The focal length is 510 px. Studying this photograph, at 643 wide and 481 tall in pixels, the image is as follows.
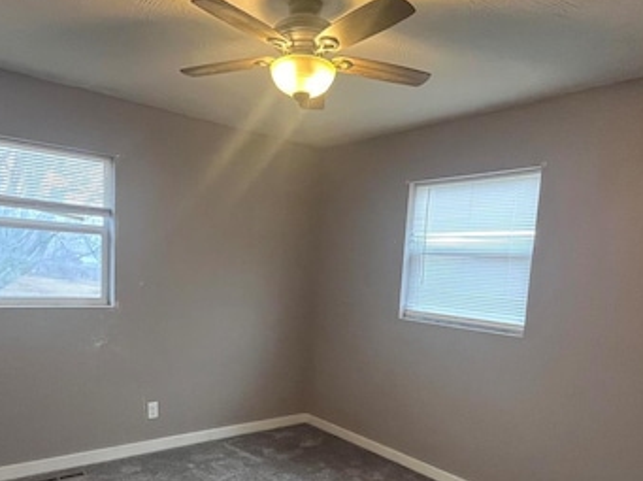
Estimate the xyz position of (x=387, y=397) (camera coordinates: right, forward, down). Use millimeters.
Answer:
(493, 3776, 1201)

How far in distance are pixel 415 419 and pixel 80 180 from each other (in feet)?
9.16

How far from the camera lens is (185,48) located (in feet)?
8.50

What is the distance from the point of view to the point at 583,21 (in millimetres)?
2237

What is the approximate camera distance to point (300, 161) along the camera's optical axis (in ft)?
14.5

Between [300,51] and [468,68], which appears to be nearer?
[300,51]

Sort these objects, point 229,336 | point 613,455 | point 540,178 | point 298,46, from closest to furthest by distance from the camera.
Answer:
point 298,46, point 613,455, point 540,178, point 229,336

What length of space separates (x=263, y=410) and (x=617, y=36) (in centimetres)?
336

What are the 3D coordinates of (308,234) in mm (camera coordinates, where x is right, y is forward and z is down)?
(-127, 4459, -17)

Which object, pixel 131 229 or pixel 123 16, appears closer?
pixel 123 16

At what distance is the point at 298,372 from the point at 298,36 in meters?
3.06

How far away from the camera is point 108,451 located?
326 cm

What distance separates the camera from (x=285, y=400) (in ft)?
14.2

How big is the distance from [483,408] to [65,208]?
9.59 ft

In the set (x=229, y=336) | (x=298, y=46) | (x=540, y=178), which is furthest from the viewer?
(x=229, y=336)

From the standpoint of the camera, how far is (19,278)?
3020 millimetres

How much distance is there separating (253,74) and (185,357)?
2.02 m

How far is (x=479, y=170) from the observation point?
3.41 metres

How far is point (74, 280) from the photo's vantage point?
324 cm

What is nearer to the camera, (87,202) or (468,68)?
(468,68)

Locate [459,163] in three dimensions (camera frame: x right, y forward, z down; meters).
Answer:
(0.88, 3.53, -0.47)

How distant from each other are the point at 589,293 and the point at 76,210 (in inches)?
120

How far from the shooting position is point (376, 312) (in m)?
3.94
